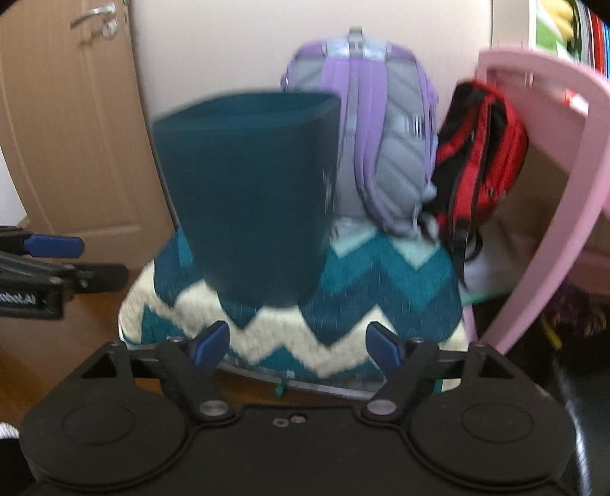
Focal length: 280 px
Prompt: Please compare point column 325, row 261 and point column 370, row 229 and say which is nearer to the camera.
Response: point column 325, row 261

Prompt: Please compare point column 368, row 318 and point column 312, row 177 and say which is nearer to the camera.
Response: point column 312, row 177

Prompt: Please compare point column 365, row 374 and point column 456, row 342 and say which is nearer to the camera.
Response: point column 456, row 342

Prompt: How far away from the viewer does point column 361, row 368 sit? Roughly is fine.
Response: 47 centimeters

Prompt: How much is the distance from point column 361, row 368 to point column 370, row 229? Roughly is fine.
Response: 28 centimeters

